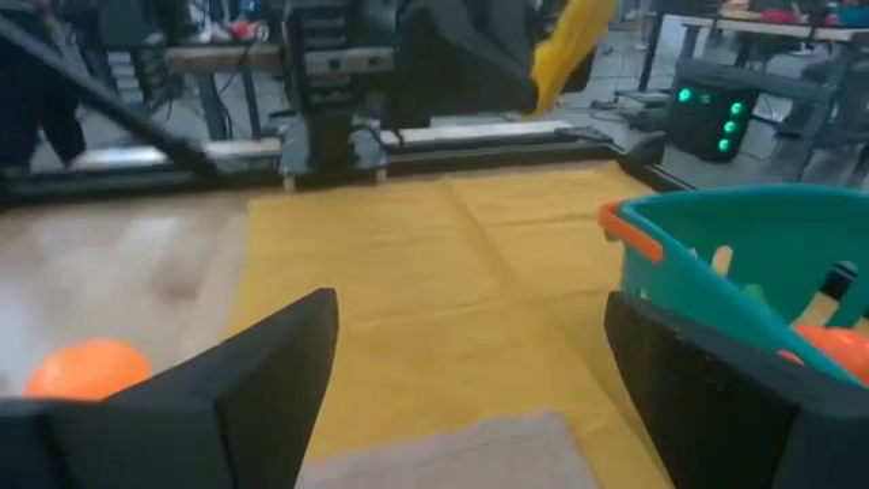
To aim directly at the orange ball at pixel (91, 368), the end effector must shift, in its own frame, down.
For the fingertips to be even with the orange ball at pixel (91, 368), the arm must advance 8.5 centimetres.
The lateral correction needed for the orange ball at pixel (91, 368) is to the left.
